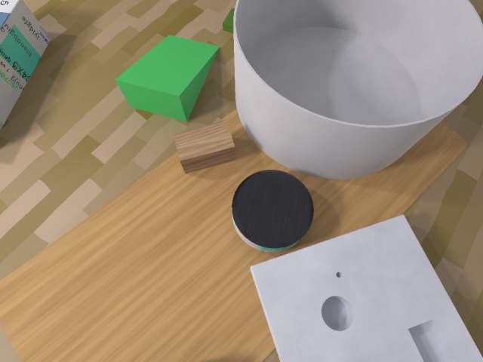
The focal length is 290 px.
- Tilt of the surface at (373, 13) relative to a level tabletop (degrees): 90°
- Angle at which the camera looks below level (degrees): 68°
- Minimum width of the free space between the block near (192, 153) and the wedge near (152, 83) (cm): 4 centimetres
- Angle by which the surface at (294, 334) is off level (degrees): 0°
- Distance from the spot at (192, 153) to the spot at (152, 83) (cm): 10 centimetres
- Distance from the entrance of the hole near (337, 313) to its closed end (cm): 2 centimetres
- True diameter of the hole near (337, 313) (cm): 3 centimetres
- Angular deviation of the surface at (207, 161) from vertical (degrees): 0°
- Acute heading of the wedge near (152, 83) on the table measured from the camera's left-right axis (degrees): 73°
